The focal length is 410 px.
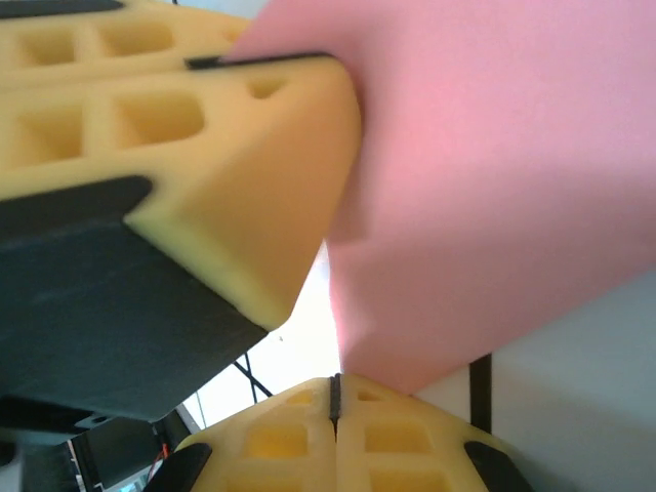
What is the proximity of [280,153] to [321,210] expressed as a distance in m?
0.015

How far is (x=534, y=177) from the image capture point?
4.9 cm

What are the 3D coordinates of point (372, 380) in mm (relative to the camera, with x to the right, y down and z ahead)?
(10, 28, 88)

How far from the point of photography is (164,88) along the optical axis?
0.168ft

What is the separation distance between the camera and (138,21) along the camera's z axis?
0.061 m

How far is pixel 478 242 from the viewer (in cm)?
5.7

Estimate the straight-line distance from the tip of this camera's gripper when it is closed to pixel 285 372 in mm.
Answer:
38

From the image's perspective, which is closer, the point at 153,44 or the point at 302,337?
the point at 153,44

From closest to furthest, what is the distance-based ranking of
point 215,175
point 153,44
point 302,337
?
1. point 215,175
2. point 153,44
3. point 302,337

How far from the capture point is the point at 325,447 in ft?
0.204

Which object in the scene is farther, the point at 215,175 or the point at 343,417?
the point at 343,417

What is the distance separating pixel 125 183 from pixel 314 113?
2.7 cm

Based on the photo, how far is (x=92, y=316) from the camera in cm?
4.6

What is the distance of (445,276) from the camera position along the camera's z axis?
64 millimetres

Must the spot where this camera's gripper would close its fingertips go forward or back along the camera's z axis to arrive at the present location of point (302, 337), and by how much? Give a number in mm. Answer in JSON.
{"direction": "forward", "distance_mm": 18}

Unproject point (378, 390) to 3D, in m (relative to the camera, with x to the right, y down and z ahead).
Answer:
(0.010, 0.028, 0.081)

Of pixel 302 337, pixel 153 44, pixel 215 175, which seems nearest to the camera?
pixel 215 175

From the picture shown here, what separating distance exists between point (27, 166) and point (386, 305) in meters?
0.059

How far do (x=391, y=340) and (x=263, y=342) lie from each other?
0.220ft

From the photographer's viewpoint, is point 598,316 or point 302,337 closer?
point 598,316

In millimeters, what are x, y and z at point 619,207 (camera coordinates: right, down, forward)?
(31, -5, 42)

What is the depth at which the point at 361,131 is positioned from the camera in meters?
0.069

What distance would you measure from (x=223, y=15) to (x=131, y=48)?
0.015 metres

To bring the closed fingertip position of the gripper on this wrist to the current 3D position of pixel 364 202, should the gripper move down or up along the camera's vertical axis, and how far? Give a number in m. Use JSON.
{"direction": "up", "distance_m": 0.043}

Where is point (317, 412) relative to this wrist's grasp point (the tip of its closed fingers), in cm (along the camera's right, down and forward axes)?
(-0.4, -0.5, -2.0)

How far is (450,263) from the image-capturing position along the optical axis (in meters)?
0.063

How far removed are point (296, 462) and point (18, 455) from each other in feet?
0.199
